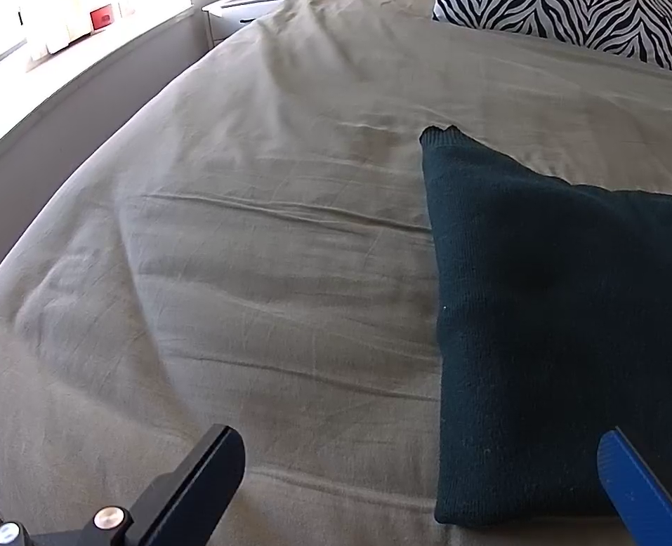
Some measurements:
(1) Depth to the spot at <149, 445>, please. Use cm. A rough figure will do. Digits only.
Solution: 22
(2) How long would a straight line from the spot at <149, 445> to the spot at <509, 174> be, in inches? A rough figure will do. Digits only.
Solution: 12
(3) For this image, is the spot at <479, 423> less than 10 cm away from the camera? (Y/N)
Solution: N
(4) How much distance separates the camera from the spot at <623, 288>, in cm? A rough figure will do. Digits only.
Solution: 22
